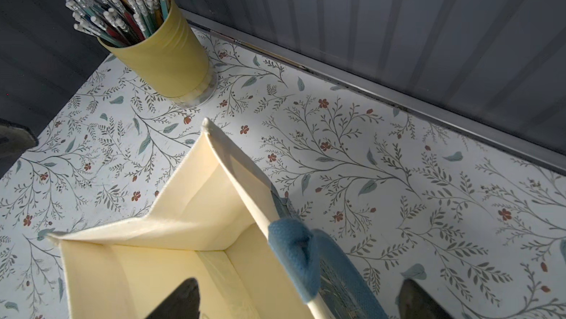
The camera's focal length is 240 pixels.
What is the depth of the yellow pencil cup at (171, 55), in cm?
35.1
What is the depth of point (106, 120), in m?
0.481
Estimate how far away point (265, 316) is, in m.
0.316
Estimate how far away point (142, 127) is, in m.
0.463
